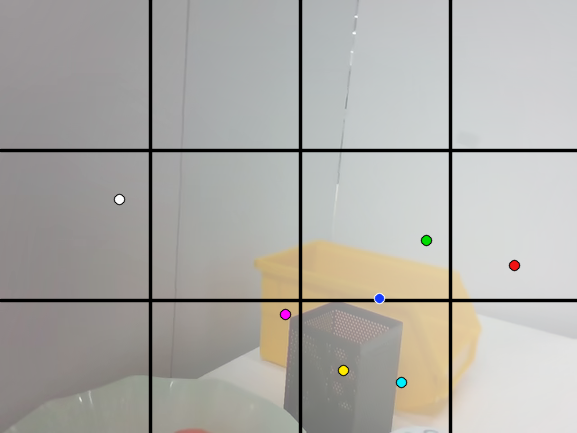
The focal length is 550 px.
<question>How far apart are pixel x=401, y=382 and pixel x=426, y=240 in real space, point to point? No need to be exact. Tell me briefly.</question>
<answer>Somewhere around 39 centimeters.</answer>
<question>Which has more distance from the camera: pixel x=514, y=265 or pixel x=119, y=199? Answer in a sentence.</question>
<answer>Pixel x=514, y=265 is the farther one.</answer>
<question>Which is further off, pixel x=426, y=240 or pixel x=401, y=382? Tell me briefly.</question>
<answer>Pixel x=426, y=240, I'd say.</answer>
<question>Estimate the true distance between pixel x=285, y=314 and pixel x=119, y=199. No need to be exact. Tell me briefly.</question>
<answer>Approximately 21 centimeters.</answer>
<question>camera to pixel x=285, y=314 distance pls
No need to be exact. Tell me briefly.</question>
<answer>Estimated at 58 centimeters.</answer>
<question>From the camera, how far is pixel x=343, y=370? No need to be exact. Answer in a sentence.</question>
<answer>I'd estimate 43 centimeters.</answer>
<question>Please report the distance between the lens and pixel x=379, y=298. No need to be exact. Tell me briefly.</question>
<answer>Maybe 52 centimeters.</answer>
